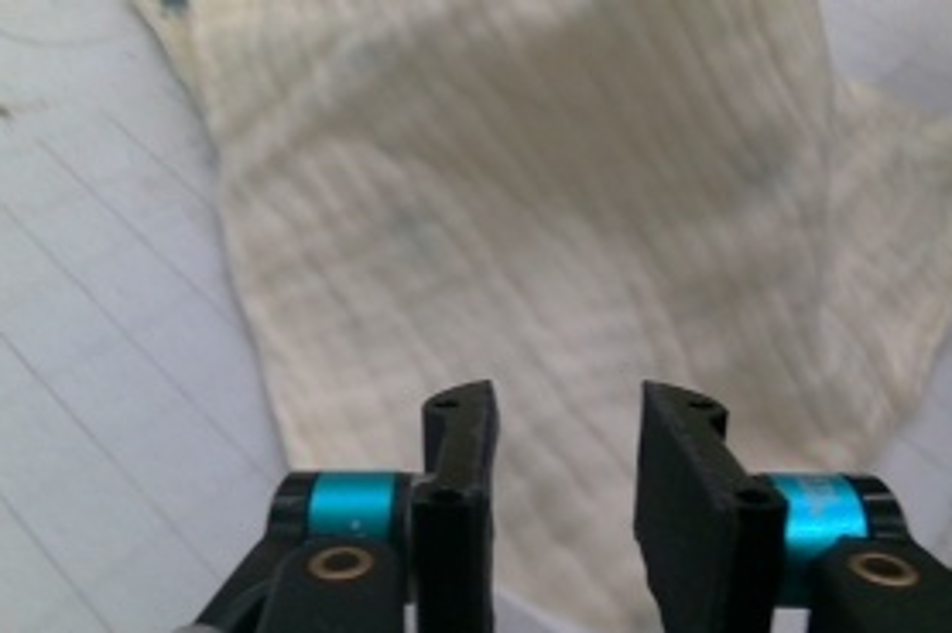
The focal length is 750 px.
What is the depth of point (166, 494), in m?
0.150
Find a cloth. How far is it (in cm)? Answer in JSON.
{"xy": [529, 251], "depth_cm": 18.1}
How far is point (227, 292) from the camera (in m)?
0.181
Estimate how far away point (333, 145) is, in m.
0.185
